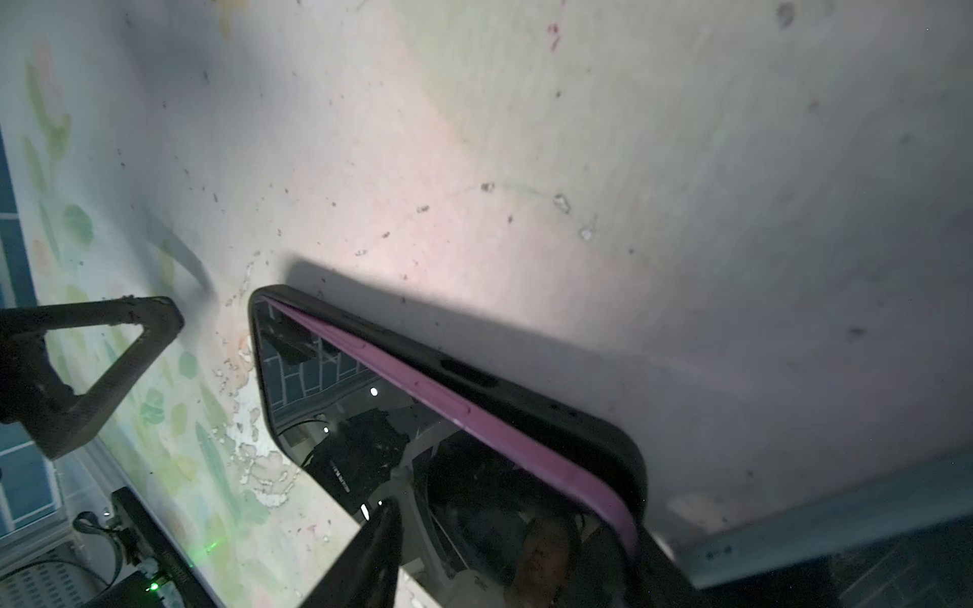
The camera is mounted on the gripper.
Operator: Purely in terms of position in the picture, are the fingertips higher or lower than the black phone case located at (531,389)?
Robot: lower
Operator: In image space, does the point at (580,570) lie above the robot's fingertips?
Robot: no
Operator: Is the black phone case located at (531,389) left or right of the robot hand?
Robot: right
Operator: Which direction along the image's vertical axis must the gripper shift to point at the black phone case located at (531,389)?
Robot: up
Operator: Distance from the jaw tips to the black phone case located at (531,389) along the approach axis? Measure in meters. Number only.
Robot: 0.019
